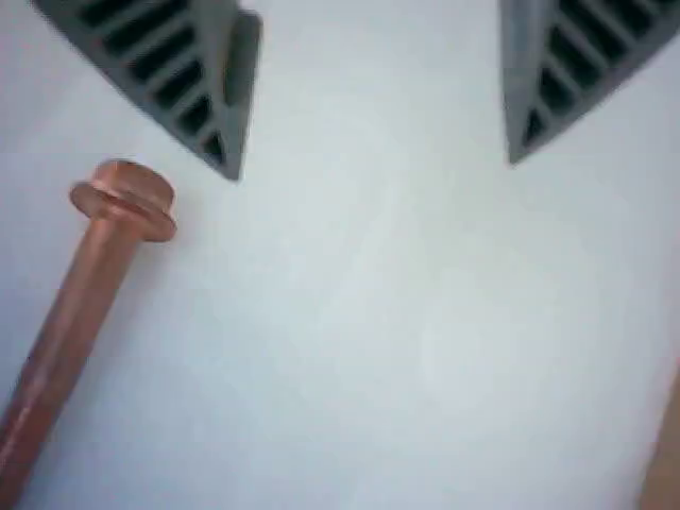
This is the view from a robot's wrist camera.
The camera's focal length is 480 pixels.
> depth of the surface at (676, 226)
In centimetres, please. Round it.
around 19cm
